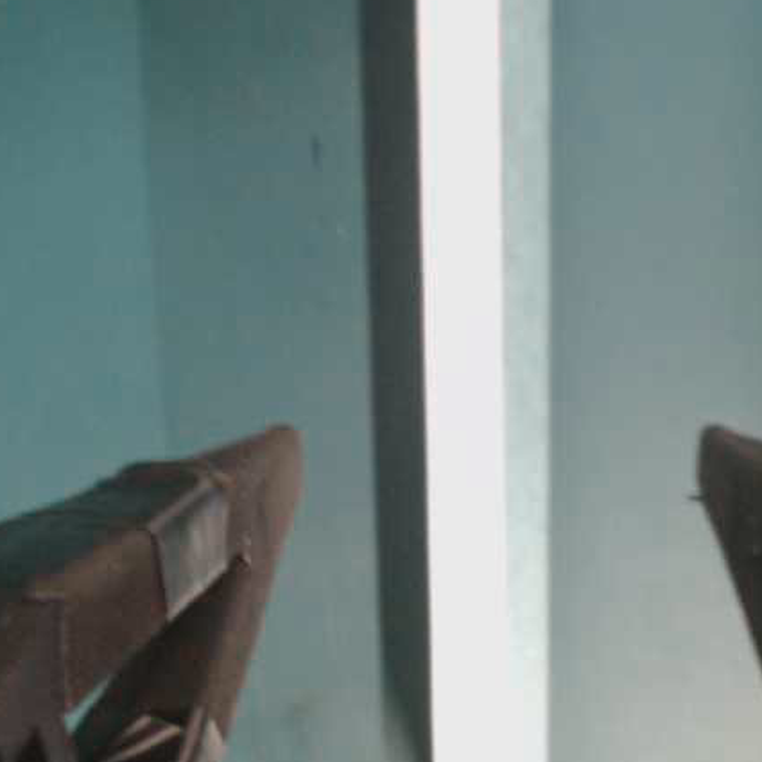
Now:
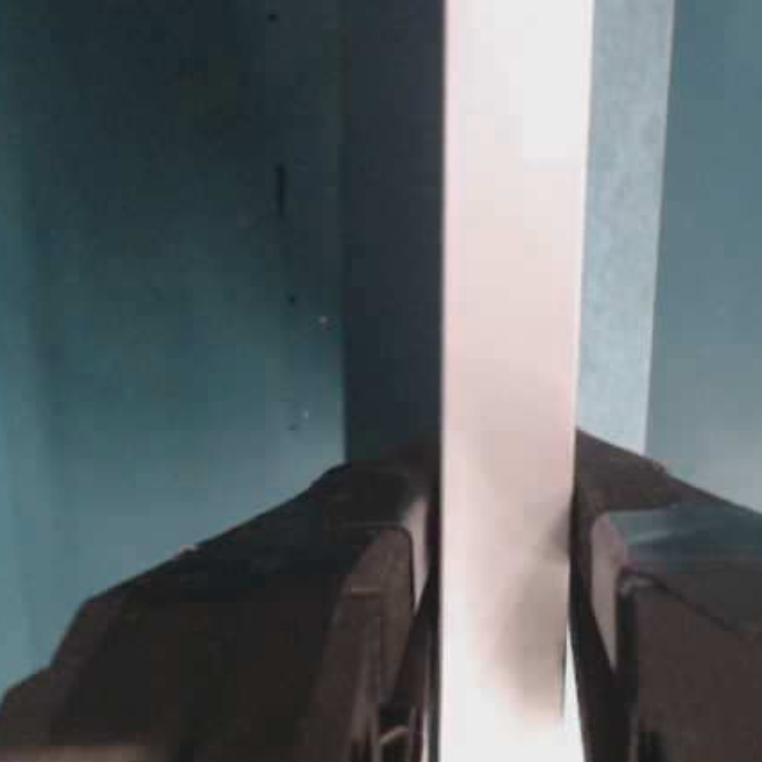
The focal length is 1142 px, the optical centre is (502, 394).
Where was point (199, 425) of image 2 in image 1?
[265, 300]
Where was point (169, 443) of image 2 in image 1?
[247, 312]
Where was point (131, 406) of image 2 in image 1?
[223, 288]
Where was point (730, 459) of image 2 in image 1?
[599, 313]
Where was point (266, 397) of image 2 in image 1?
[306, 280]
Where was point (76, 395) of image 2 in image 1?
[189, 283]
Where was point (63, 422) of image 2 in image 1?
[181, 300]
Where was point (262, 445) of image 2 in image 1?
[304, 311]
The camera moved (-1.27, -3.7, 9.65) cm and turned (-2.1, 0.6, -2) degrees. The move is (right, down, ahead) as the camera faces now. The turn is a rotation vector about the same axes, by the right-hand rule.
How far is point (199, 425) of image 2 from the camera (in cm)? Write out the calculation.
In image 1: (265, 300)
Lens distortion: small
Without the rotation = (265, 300) rotated by (2.1, -0.6, 2) degrees = (256, 249)
Disparity in y = 249 - 425 = -176 px
Pixels from centre = 249 - 394 = -145 px
Depth = (focal length · move down - pixels from centre · move ahead) / disparity = (1142 · (-3.7) - (-145) · 9.65) / (-176) = (-4225.4 - (-1399.25)) / (-176) = -2826.15 / (-176) = 16.1 cm
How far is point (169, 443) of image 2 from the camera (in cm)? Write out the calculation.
In image 1: (247, 312)
Lens distortion: small
Without the rotation = (247, 312) rotated by (2.1, -0.6, 2) degrees = (237, 260)
Disparity in y = 260 - 443 = -183 px
Pixels from centre = 260 - 394 = -134 px
Depth = (focal length · move down - pixels from centre · move ahead) / disparity = (1142 · (-3.7) - (-134) · 9.65) / (-183) = (-4225.4 - (-1293.1)) / (-183) = -2932.3 / (-183) = 16.0 cm
